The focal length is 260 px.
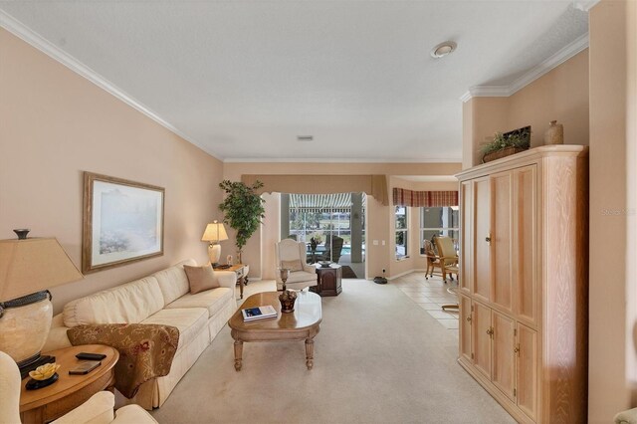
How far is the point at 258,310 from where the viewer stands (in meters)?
2.83

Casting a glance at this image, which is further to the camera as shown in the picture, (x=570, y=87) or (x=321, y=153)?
(x=321, y=153)

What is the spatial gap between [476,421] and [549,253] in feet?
4.45

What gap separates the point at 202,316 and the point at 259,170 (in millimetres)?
3552

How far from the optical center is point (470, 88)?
2.60 m

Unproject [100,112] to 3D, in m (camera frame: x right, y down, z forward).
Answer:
(-2.15, -0.98, 2.52)

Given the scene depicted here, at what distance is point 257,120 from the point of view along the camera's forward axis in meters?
3.47

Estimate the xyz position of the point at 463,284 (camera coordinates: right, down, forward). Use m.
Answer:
(1.46, 0.73, 2.58)

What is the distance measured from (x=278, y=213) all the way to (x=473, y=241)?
446 centimetres

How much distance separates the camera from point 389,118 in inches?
136

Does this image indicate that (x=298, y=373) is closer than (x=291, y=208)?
Yes

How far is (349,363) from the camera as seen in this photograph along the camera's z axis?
2.65 meters

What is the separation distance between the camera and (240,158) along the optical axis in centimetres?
569

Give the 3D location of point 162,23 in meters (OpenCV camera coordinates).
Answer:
(-1.05, -1.27, 1.73)

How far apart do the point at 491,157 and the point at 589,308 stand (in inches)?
50.8

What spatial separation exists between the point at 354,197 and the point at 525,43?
5949 millimetres

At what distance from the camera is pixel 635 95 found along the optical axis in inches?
55.1

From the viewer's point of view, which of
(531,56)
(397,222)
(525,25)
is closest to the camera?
(525,25)

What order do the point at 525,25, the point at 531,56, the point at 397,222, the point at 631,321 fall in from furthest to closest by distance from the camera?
the point at 397,222
the point at 531,56
the point at 525,25
the point at 631,321

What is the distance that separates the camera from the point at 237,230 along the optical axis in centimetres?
530

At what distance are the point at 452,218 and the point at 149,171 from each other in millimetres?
7178

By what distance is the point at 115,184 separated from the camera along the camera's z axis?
2705 millimetres
